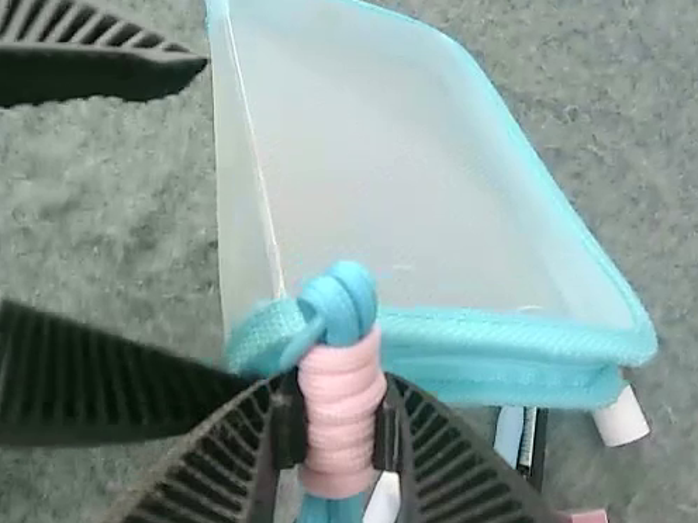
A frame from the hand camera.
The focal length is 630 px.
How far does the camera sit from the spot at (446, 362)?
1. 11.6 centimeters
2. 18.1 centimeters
2
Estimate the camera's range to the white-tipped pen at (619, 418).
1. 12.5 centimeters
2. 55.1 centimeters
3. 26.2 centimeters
3
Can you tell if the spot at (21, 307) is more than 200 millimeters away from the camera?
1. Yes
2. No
2
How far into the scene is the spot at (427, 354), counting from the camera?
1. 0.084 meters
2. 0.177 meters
2
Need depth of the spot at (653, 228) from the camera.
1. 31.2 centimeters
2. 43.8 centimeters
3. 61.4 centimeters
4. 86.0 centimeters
1
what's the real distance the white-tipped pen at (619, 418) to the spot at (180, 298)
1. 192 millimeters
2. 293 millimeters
1
